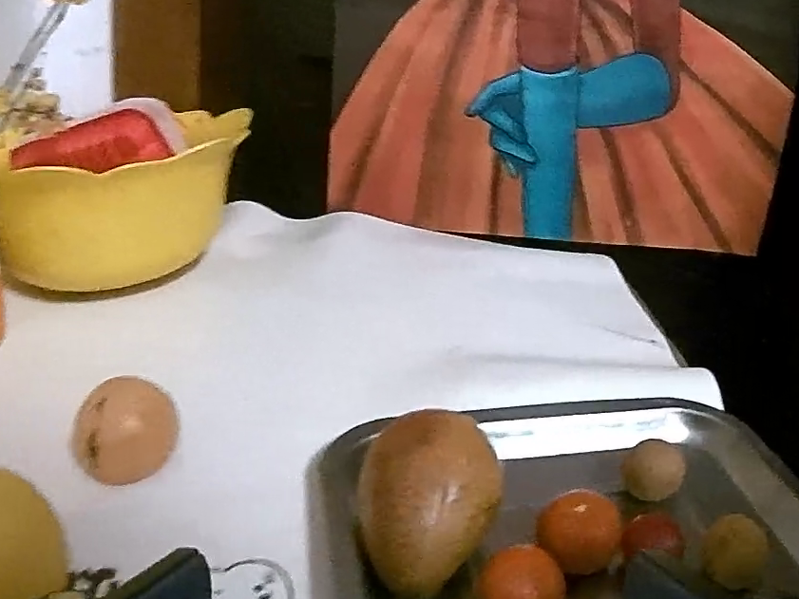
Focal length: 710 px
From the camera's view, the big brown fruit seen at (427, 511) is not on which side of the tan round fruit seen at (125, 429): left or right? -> Left.
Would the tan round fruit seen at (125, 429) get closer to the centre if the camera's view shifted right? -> No.
